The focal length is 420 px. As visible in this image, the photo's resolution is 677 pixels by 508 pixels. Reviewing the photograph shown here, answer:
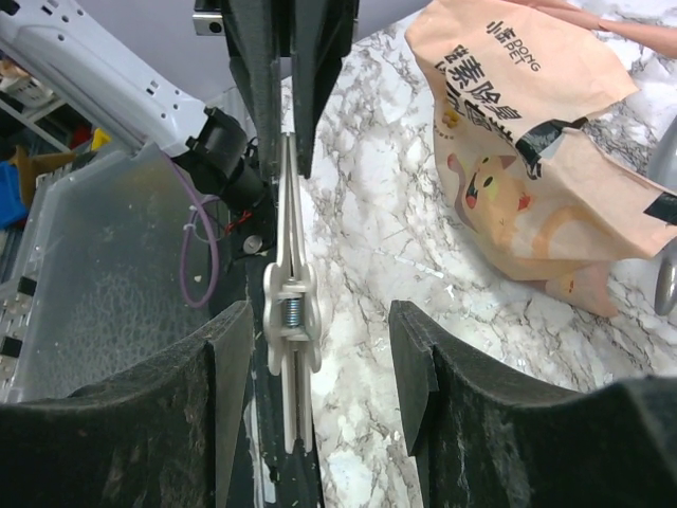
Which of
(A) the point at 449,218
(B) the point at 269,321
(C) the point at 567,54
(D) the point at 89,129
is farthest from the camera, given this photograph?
(D) the point at 89,129

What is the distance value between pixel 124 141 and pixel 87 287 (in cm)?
28.7

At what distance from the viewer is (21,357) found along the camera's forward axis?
66.6 centimetres

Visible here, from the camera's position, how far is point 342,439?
16.16 inches

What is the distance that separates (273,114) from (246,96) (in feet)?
0.128

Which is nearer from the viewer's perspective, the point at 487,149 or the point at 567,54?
the point at 567,54

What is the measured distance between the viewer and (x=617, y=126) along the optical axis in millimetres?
445

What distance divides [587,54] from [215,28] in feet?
0.865

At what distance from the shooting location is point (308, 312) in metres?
0.162

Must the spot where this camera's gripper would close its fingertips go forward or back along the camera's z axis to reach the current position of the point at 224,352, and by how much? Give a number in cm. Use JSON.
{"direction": "back", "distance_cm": 4.2}

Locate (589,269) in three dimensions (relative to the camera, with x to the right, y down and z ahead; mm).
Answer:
(210, 11, 347)

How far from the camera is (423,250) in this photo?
18.47 inches

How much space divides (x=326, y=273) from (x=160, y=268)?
0.283 metres

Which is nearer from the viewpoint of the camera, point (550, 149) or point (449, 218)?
point (550, 149)

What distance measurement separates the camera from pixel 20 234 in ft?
6.204

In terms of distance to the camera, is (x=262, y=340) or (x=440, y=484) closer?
(x=440, y=484)

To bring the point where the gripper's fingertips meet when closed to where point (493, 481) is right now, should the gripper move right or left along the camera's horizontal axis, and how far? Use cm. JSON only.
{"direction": "right", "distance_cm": 3.0}

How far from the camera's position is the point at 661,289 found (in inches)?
12.68

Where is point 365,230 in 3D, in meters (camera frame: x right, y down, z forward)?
(0.031, -0.032, 0.513)

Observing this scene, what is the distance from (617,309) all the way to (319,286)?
0.302 metres

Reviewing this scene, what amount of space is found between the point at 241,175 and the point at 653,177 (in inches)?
18.22

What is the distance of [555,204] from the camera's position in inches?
11.42

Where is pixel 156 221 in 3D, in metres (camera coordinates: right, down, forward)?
(-0.304, -0.056, 0.684)

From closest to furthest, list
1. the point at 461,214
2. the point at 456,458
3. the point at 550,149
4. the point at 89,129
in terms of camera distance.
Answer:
the point at 456,458 < the point at 550,149 < the point at 461,214 < the point at 89,129

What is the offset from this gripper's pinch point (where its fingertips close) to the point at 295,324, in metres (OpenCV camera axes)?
(-0.010, 0.007, 0.004)

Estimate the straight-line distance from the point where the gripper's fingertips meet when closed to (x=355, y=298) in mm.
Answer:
329

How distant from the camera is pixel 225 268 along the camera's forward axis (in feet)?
1.877
